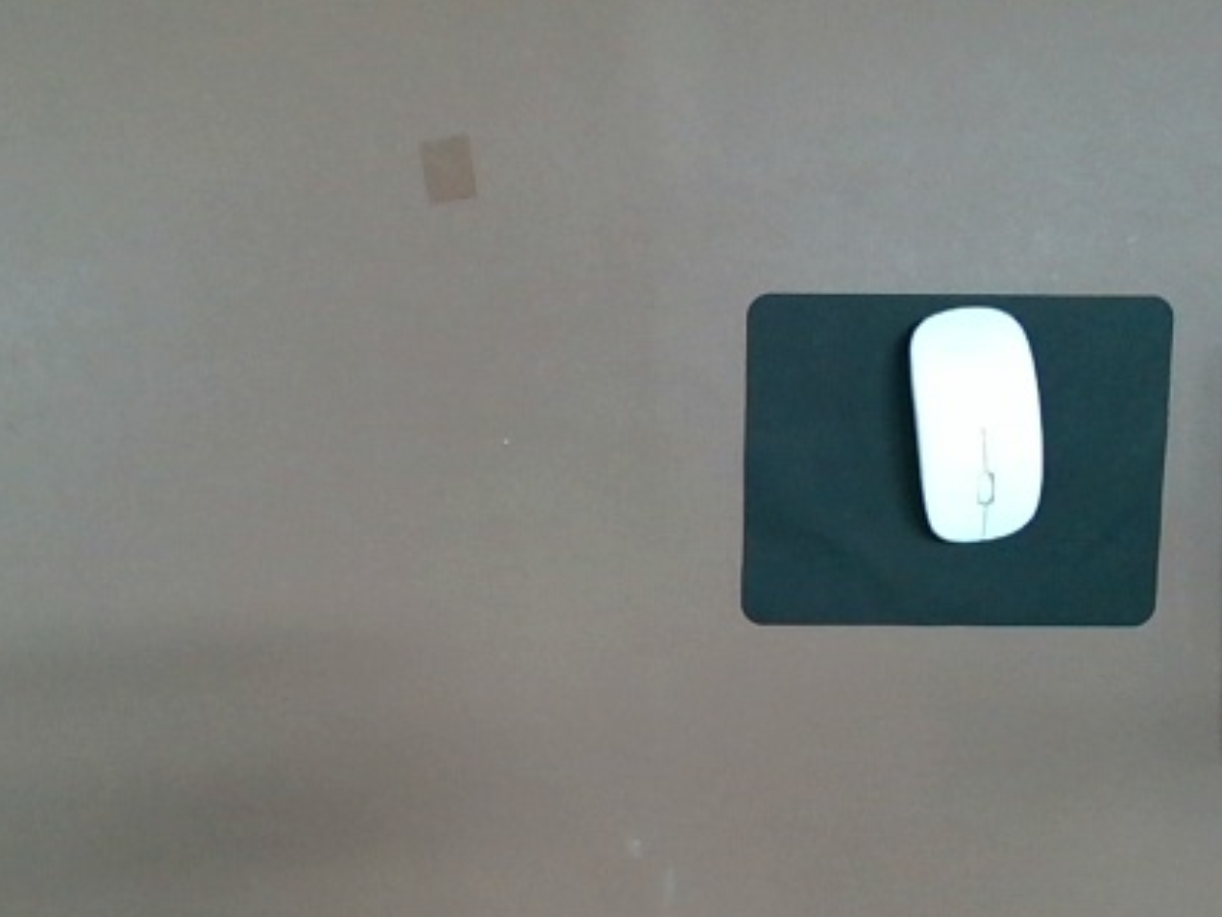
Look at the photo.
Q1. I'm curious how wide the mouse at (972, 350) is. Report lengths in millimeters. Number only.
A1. 58

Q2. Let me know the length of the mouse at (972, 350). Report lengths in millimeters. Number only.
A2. 114

